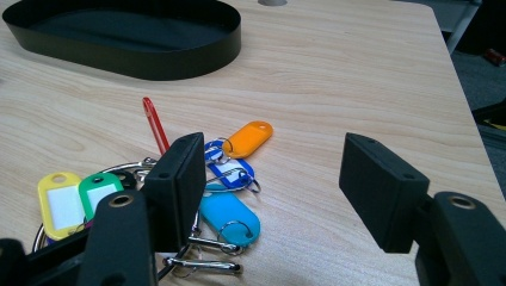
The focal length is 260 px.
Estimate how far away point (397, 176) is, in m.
0.071
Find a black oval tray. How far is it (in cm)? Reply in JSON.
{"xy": [149, 39], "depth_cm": 32.0}
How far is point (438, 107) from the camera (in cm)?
22.9
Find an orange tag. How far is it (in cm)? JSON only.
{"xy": [253, 134], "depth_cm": 19.4}
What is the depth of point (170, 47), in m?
0.304
